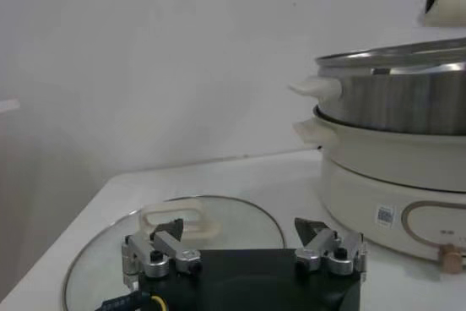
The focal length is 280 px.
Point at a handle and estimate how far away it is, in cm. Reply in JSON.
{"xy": [321, 88], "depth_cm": 31.9}
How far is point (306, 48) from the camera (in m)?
0.603
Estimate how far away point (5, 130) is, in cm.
63.8
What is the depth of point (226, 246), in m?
0.371
